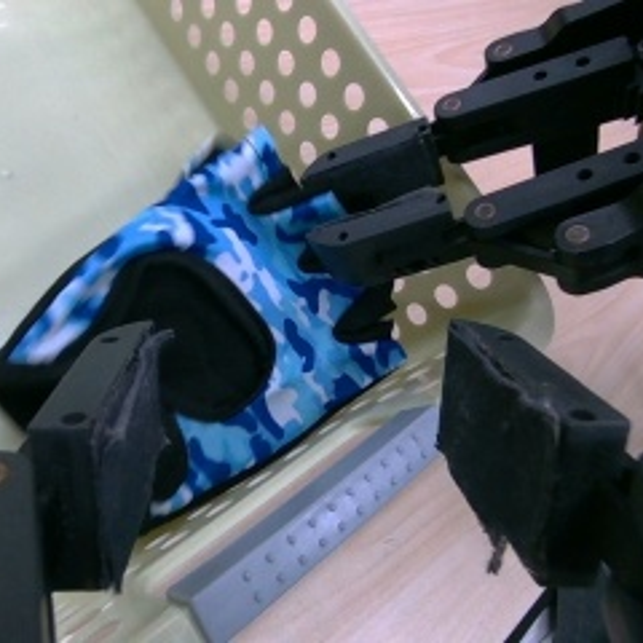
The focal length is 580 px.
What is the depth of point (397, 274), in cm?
16.8
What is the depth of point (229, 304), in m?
0.17
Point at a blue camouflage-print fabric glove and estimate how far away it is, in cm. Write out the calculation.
Pixel: (266, 309)
Edge pixels: (114, 236), (286, 445)
Span in the image = √((286 − 114)² + (445 − 236)²) = 271 px
Actual span ≈ 8.1 cm
Distance from the camera = focal length × actual span ÷ span in the image = 580 × 8.1 ÷ 271 = 17.3 cm
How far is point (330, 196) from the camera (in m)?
0.18
